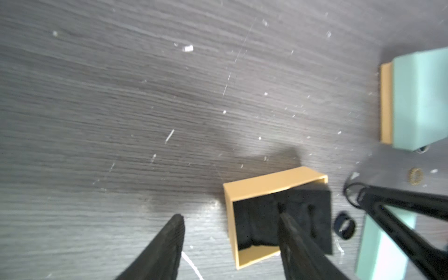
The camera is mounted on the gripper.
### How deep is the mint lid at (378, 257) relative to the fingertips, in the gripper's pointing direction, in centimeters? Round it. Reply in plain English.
In the gripper's forward direction, the gap from the tips to the mint lid at (378, 257) measures 3 centimeters.

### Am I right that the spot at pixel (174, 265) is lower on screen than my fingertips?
Yes.

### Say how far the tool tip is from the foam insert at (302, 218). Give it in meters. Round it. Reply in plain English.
Measured at the fingertips, my distance to the foam insert at (302, 218) is 0.05 meters.

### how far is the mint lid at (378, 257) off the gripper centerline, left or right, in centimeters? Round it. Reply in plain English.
Seen from the wrist camera, the mint lid at (378, 257) is offset from the fingertips by 15 centimeters right.

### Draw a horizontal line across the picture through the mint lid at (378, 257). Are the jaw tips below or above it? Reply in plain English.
In the picture, the jaw tips are above the mint lid at (378, 257).

